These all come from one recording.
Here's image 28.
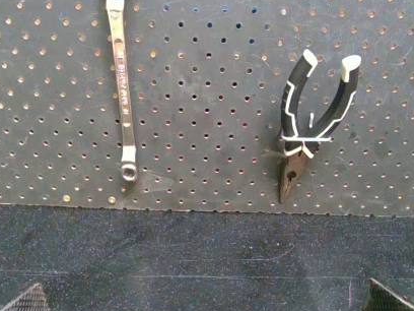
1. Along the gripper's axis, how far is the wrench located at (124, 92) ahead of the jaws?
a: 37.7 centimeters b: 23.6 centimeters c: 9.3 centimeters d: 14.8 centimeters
b: 23.6 centimeters
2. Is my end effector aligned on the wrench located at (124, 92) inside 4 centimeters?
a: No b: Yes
a: No
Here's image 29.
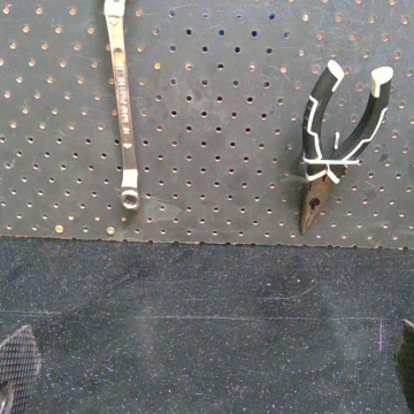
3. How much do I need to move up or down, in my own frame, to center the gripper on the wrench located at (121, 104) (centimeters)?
1.4 centimeters up
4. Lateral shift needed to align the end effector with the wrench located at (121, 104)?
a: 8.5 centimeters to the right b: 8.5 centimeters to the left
b: 8.5 centimeters to the left
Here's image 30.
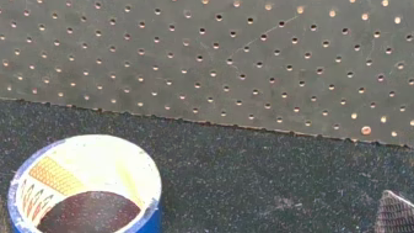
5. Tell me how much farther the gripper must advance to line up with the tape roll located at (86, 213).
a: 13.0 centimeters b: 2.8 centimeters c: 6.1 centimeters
a: 13.0 centimeters
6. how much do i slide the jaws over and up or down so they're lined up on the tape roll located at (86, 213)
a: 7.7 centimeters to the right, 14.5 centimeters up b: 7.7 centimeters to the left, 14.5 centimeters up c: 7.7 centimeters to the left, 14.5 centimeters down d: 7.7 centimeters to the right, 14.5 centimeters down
c: 7.7 centimeters to the left, 14.5 centimeters down
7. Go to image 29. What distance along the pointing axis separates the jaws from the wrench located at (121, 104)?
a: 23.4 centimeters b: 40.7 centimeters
a: 23.4 centimeters
